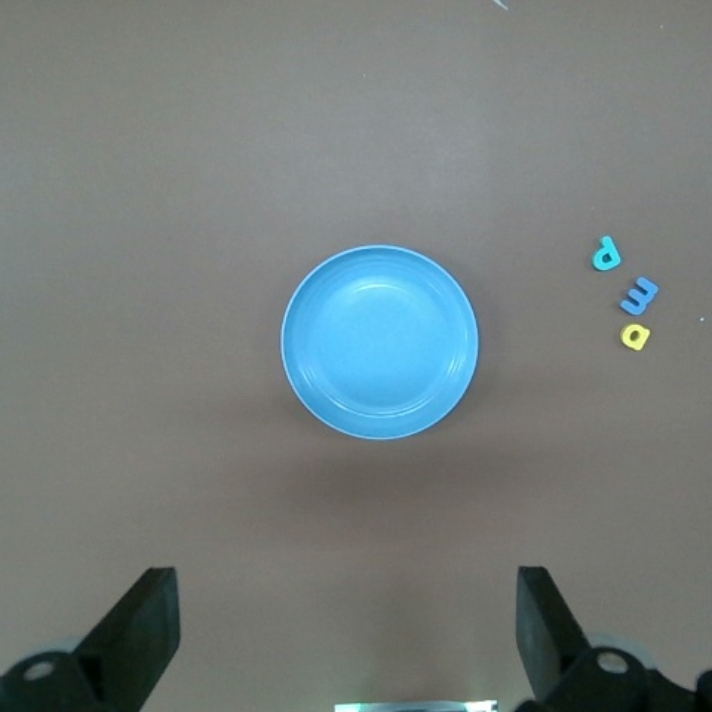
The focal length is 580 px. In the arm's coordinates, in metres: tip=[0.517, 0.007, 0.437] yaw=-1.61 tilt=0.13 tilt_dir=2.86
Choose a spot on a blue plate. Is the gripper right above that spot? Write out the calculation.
Blue plate: at (378, 325)
Going straight down, the gripper lands at: (388, 331)
Error right in the image ≈ -0.009 m
Error up in the image ≈ 0.006 m
Image right, in the arm's axes = (cos(yaw), sin(yaw)) = (cos(-1.61), sin(-1.61)) = (-0.039, -0.999)
Image up, in the arm's axes = (-sin(yaw), cos(yaw)) = (0.999, -0.039)
Move = error right × image right + error up × image up = -0.009 × (-0.039, -0.999) + 0.006 × (0.999, -0.039) = (0.006, 0.009) m
New position = tip + move = (0.517, 0.007) + (0.006, 0.009) = (0.523, 0.016) m
Distance to move = √(0.006² + 0.009²) = 0.011 m
Lined up (within 0.02 m)? 0.011 < 0.02, so yes
